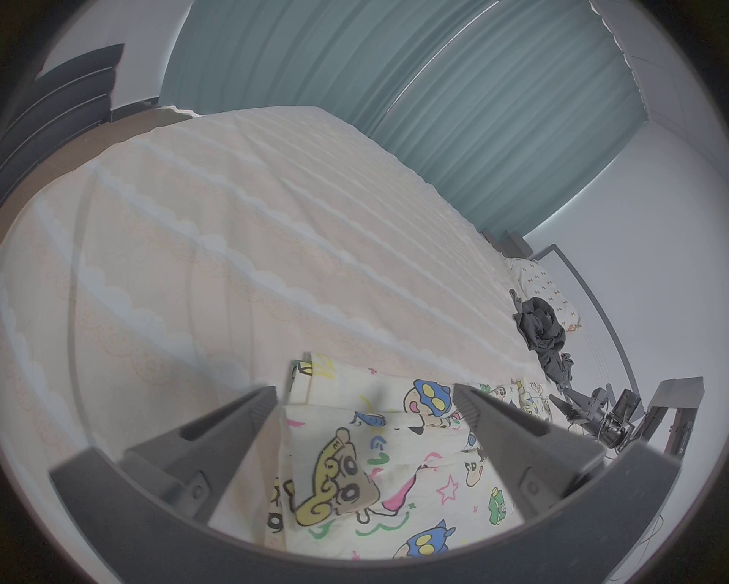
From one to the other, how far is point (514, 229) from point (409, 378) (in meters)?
2.106

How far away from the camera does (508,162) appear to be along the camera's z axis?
3.547 ft

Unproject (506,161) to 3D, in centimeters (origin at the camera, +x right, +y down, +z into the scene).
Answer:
(106.1, -96.7, 107.9)

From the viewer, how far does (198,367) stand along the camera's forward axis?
87 mm

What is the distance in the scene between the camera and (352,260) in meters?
0.222

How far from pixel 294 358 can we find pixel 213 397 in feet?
0.185

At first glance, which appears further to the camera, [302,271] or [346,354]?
[302,271]

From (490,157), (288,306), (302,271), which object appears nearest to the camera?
(288,306)

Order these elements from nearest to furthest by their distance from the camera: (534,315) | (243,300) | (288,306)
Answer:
(243,300) → (288,306) → (534,315)

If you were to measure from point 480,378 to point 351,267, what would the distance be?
24.1cm

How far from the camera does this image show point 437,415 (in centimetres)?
13.8

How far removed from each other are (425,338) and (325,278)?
0.133 meters

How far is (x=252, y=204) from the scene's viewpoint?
7.03 inches

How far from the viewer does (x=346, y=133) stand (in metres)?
0.668

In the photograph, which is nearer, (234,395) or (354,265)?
(234,395)

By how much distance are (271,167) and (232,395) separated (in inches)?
11.12

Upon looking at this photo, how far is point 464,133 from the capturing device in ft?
3.259

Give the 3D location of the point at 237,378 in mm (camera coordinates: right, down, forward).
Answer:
(-73, 50, 97)

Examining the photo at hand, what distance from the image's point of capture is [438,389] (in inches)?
6.41

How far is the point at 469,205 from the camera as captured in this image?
1.408m

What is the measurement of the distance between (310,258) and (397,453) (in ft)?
0.567

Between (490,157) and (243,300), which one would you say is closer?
(243,300)

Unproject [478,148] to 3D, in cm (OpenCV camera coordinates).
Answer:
(80.4, -99.8, 105.0)
